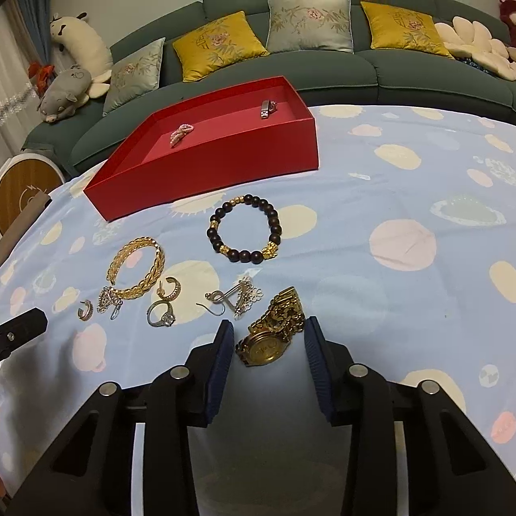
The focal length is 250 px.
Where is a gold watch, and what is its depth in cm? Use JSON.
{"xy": [272, 332], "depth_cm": 12.6}
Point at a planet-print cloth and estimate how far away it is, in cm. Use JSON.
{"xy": [435, 244], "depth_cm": 13.7}
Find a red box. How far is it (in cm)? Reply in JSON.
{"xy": [230, 147], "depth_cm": 18.8}
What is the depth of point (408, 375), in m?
0.10
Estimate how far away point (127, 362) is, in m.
0.13
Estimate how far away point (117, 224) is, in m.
0.23
